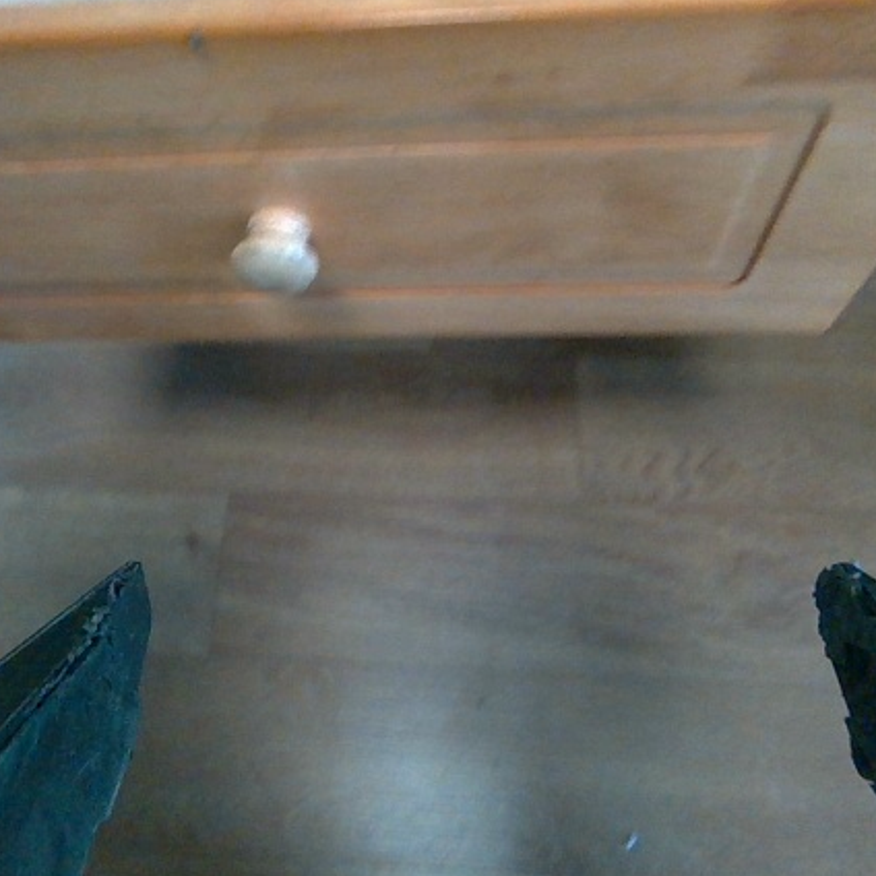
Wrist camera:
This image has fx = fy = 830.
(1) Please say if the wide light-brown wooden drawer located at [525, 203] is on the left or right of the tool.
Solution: Right.
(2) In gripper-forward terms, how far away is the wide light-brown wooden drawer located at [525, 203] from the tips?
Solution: 6 in.
